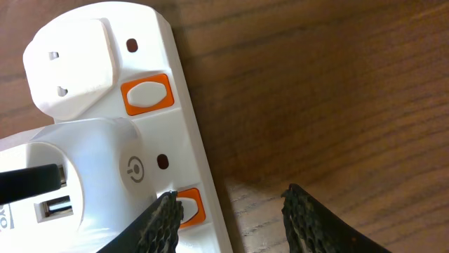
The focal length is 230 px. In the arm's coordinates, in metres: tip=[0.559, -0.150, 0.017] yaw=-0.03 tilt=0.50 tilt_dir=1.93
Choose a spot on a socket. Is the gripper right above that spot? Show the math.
Socket: pixel (105, 140)
Going straight down, the gripper lands at: (232, 193)
Offset right in the image ~ -0.034 m
Offset up in the image ~ 0.029 m
Image right, in the arm's axes = (cos(yaw), sin(yaw)) = (cos(-0.03), sin(-0.03)) = (1.000, -0.030)
Image up, in the arm's axes = (-sin(yaw), cos(yaw)) = (0.030, 1.000)
Move = offset right * image right + offset up * image up = -0.034 * (1.000, -0.030) + 0.029 * (0.030, 1.000) = (-0.033, 0.030) m
Target = tip + move = (0.559, -0.150) + (-0.033, 0.030) = (0.526, -0.120) m
Distance to move = sqrt((-0.033)**2 + 0.030**2) = 0.045 m
Lined up (within 0.02 m)? 0.045 >= 0.02, so no
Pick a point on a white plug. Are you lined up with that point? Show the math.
White plug: pixel (70, 67)
Going straight down, the gripper lands at: (232, 193)
Offset right in the image ~ -0.071 m
Offset up in the image ~ 0.062 m
Image right, in the arm's axes = (cos(yaw), sin(yaw)) = (cos(-0.03), sin(-0.03)) = (1.000, -0.030)
Image up, in the arm's axes = (-sin(yaw), cos(yaw)) = (0.030, 1.000)
Move = offset right * image right + offset up * image up = -0.071 * (1.000, -0.030) + 0.062 * (0.030, 1.000) = (-0.069, 0.064) m
Target = tip + move = (0.559, -0.150) + (-0.069, 0.064) = (0.490, -0.086) m
Distance to move = sqrt((-0.069)**2 + 0.064**2) = 0.094 m
Lined up (within 0.02 m)? 0.094 >= 0.02, so no
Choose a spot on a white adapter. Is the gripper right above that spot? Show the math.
White adapter: pixel (64, 166)
Going straight down, the gripper lands at: (232, 193)
Offset right in the image ~ -0.044 m
Offset up in the image ~ 0.021 m
Image right, in the arm's axes = (cos(yaw), sin(yaw)) = (cos(-0.03), sin(-0.03)) = (1.000, -0.030)
Image up, in the arm's axes = (-sin(yaw), cos(yaw)) = (0.030, 1.000)
Move = offset right * image right + offset up * image up = -0.044 * (1.000, -0.030) + 0.021 * (0.030, 1.000) = (-0.043, 0.022) m
Target = tip + move = (0.559, -0.150) + (-0.043, 0.022) = (0.516, -0.128) m
Distance to move = sqrt((-0.043)**2 + 0.022**2) = 0.048 m
Lined up (within 0.02 m)? 0.048 >= 0.02, so no
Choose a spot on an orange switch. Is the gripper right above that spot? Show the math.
Orange switch: pixel (191, 206)
Going straight down, the gripper lands at: (232, 193)
Offset right in the image ~ -0.015 m
Offset up in the image ~ -0.001 m
Image right, in the arm's axes = (cos(yaw), sin(yaw)) = (cos(-0.03), sin(-0.03)) = (1.000, -0.030)
Image up, in the arm's axes = (-sin(yaw), cos(yaw)) = (0.030, 1.000)
Move = offset right * image right + offset up * image up = -0.015 * (1.000, -0.030) + (-0.001) * (0.030, 1.000) = (-0.015, -0.001) m
Target = tip + move = (0.559, -0.150) + (-0.015, -0.001) = (0.544, -0.151) m
Distance to move = sqrt((-0.015)**2 + (-0.001)**2) = 0.015 m
Lined up (within 0.02 m)? 0.015 < 0.02, so yes
